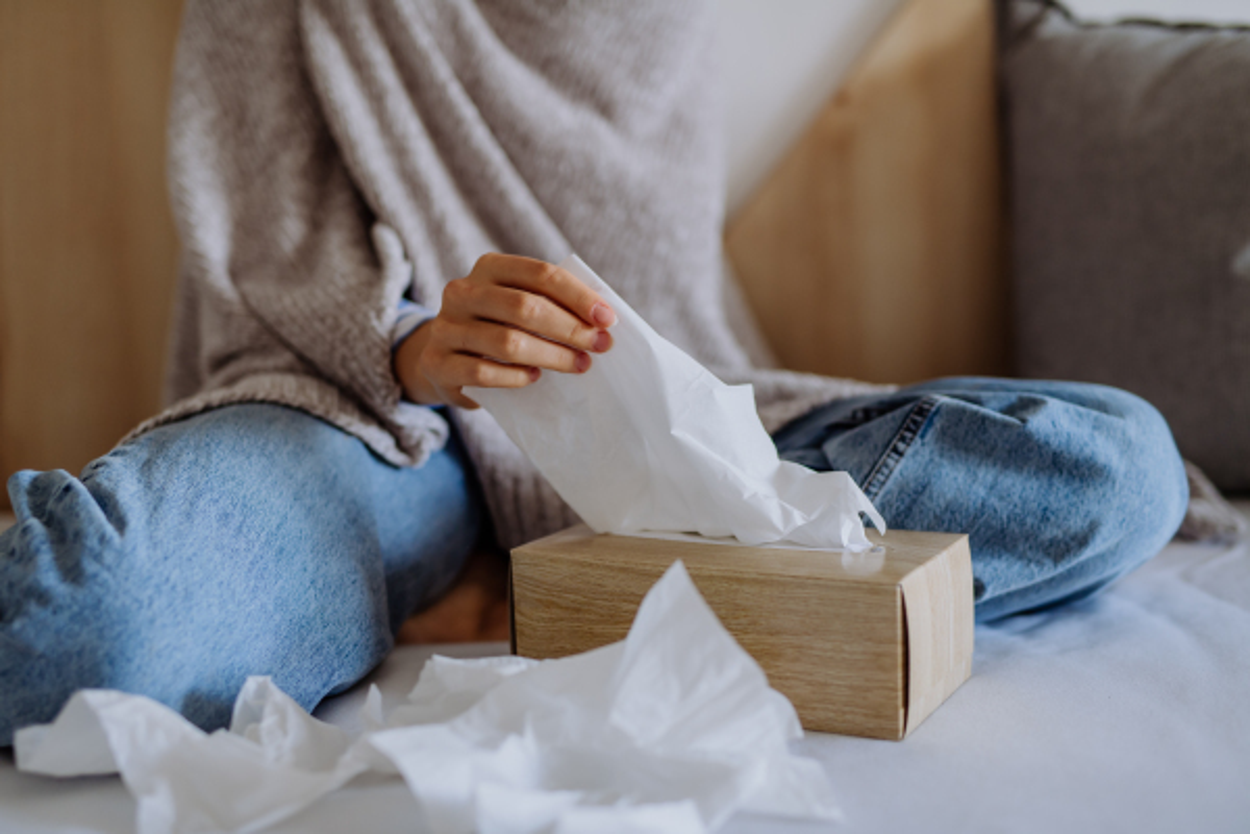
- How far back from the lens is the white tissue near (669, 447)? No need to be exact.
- Around 64 centimetres
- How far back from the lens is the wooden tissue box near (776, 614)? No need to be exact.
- Around 60 centimetres
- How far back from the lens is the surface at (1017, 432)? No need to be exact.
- Around 69 centimetres
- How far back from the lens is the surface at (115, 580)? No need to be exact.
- Around 57 centimetres
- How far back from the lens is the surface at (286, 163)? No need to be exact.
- Around 90 centimetres
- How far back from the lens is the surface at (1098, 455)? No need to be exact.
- Around 70 centimetres
